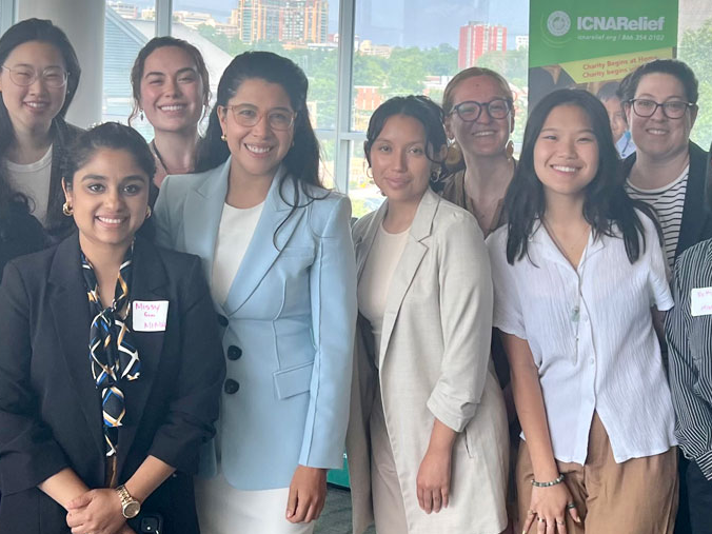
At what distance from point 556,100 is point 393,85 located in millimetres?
6800

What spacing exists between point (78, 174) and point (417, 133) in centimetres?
83

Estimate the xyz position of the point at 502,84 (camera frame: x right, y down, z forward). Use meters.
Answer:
(0.45, -0.56, 3.14)

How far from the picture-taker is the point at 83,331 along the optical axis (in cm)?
223

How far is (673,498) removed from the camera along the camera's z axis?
2514mm

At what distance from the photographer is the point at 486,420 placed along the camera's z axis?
253cm

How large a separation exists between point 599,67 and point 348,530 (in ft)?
11.2

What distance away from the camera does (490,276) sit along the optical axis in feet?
8.20

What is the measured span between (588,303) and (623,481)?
17.1 inches

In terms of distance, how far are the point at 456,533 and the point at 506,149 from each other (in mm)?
1200

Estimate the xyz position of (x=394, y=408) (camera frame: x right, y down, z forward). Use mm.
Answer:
(95, 350, 2518)

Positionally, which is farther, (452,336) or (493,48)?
(493,48)

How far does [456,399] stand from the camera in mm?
2445

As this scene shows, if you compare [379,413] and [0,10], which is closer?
[379,413]

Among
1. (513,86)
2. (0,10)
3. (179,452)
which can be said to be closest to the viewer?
(179,452)

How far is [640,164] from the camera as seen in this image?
297 centimetres

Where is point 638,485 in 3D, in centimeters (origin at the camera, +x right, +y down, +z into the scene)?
(67, 52, 244)

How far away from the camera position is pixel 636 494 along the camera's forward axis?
2442 mm

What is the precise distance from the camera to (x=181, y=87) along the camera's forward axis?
3117 mm

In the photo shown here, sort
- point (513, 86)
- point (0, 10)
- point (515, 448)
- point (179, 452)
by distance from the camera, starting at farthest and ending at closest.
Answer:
point (0, 10) → point (513, 86) → point (515, 448) → point (179, 452)

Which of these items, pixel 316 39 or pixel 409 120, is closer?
pixel 409 120

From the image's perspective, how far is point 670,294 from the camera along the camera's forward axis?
2488 mm

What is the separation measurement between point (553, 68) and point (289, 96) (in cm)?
423
